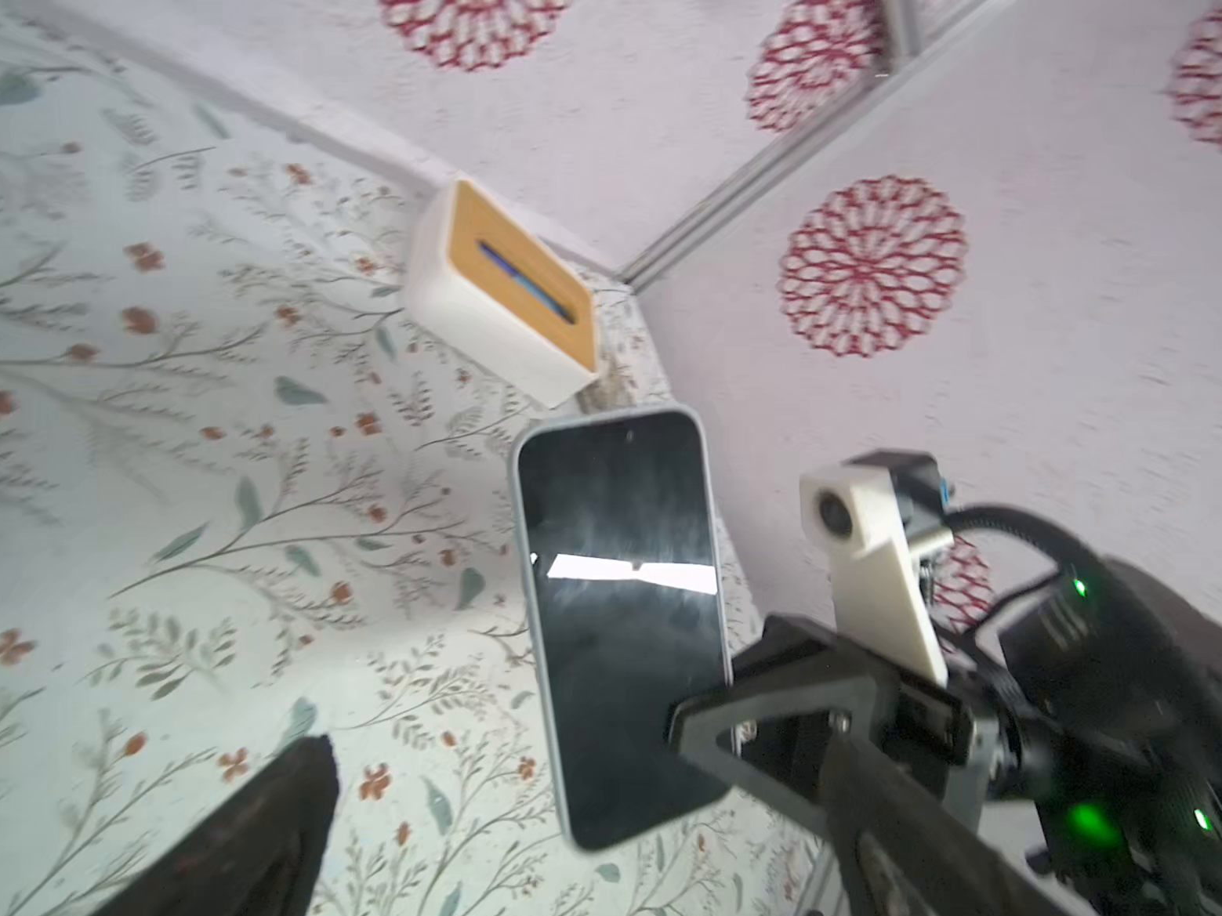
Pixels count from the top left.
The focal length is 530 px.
Estimate the physical length of the phone from the picture.
Answer: roughly 14.9 cm
What is the distance between the camera and the phone?
Answer: roughly 18.4 cm
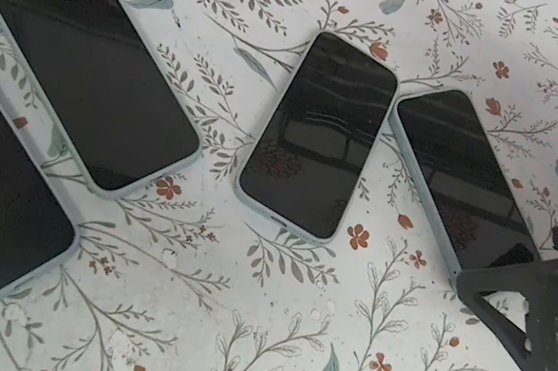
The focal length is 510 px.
What is the distance between the camera and the black phone at (302, 167)?
Answer: roughly 34.1 cm
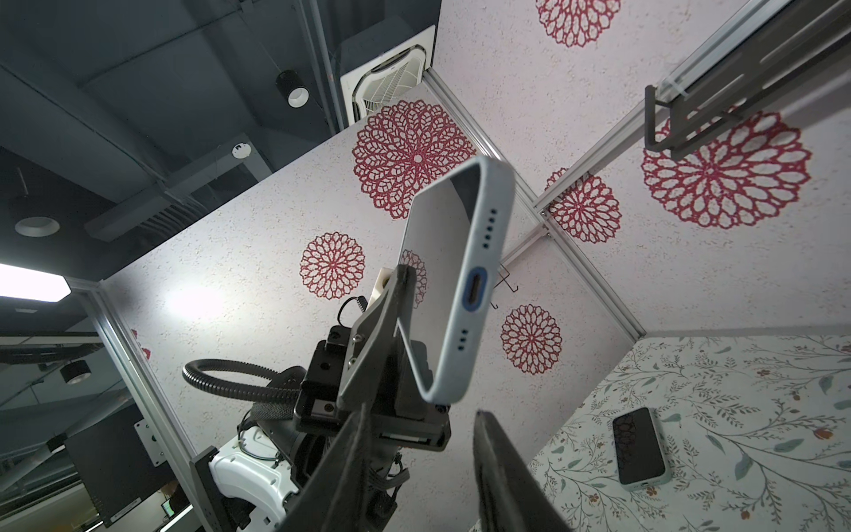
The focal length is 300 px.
What is the distance between the camera and the phone at (642, 464)?
Answer: roughly 46.3 cm
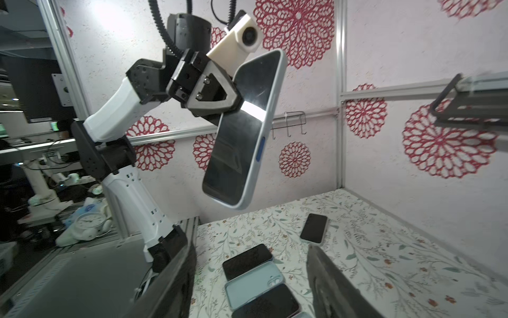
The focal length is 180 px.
What is the distance between the camera and the light blue case at (263, 277)?
Answer: roughly 48.2 cm
